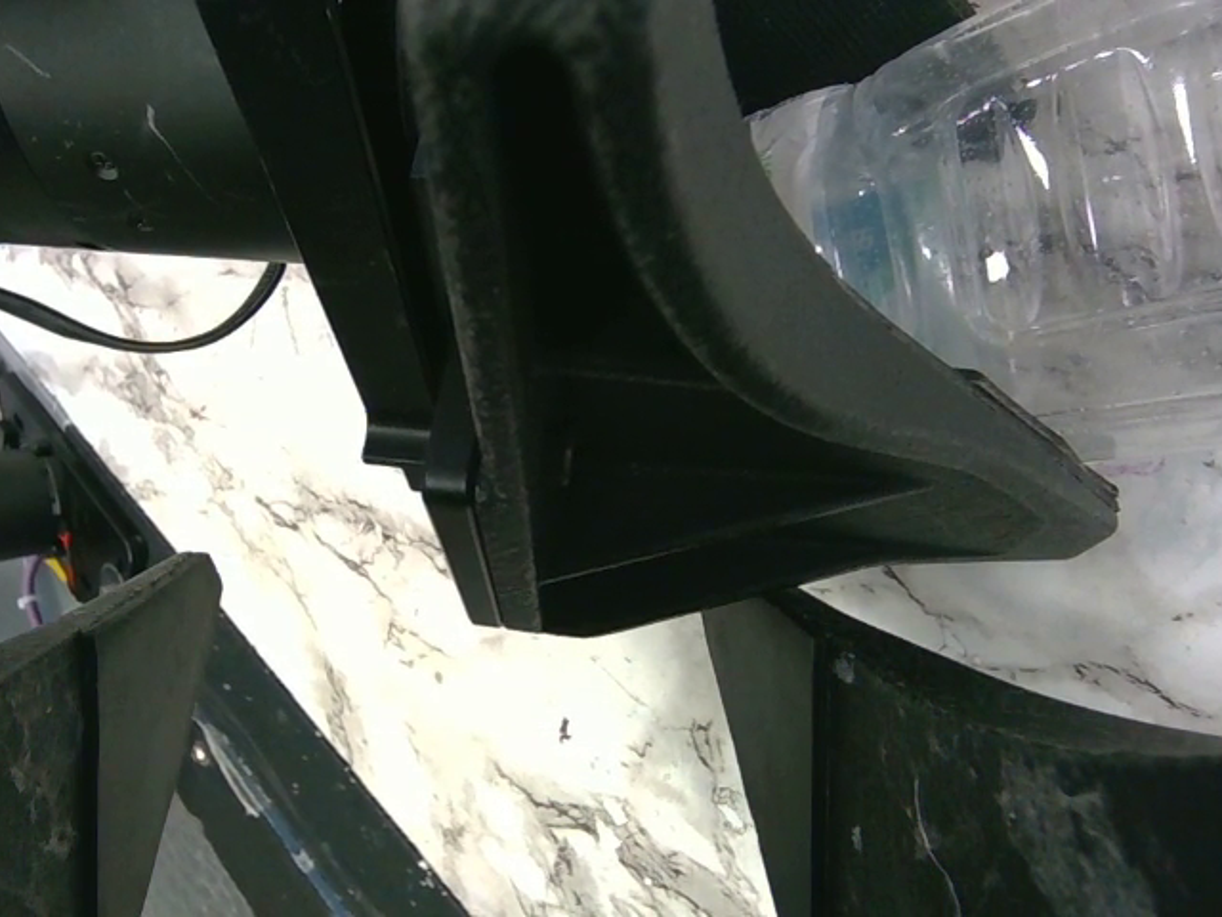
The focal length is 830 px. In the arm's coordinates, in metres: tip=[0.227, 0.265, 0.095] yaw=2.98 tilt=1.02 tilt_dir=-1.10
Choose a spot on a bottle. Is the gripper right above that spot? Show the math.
Bottle: pixel (1039, 186)
Where the gripper would land: (686, 509)
Gap right in the image ≈ 0.072 m
Gap up in the image ≈ 0.067 m
Image right, in the arm's axes = (cos(yaw), sin(yaw)) = (cos(2.98), sin(2.98)) = (-0.987, 0.161)
Image up, in the arm's axes = (-sin(yaw), cos(yaw)) = (-0.161, -0.987)
Move = gap right × image right + gap up × image up = 0.072 × (-0.987, 0.161) + 0.067 × (-0.161, -0.987) = (-0.082, -0.055) m
Target = tip + move = (0.227, 0.265) + (-0.082, -0.055) = (0.145, 0.210) m
Length of the move = √((-0.082)² + (-0.055)²) = 0.099 m
Lined up (within 0.02 m)? 0.099 ≥ 0.02, so no
